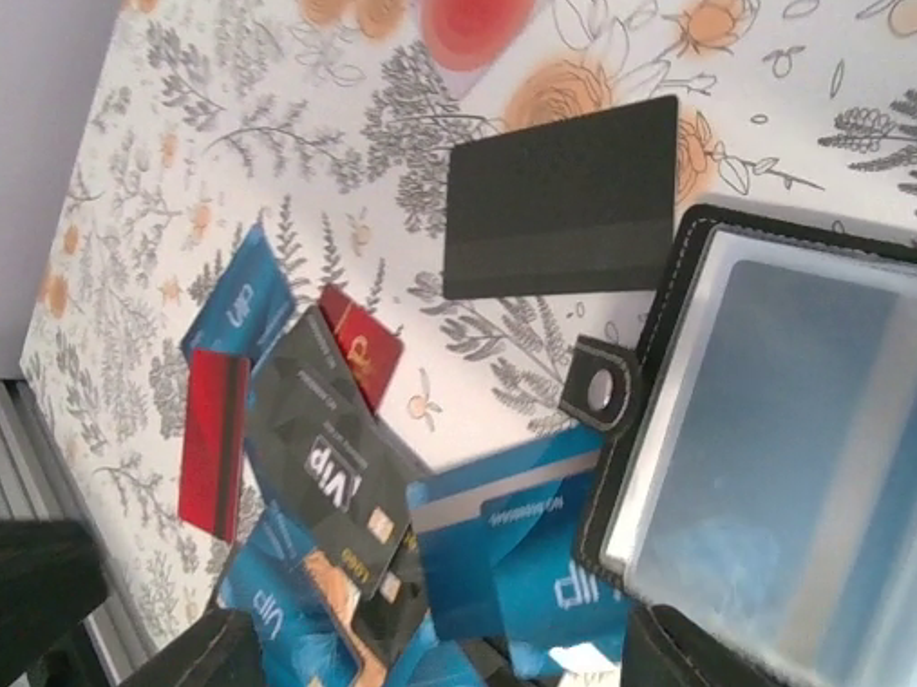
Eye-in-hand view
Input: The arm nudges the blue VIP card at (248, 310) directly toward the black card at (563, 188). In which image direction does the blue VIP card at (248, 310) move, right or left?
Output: right
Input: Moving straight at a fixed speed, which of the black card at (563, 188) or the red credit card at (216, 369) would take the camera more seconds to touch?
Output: the red credit card
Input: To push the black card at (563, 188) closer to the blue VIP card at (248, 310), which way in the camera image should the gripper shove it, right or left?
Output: left
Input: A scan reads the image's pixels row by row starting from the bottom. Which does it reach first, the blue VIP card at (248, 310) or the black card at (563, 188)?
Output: the blue VIP card
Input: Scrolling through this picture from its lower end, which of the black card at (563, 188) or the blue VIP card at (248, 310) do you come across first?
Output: the blue VIP card
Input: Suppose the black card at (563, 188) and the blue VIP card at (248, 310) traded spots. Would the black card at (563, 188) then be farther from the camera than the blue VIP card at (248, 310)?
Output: yes
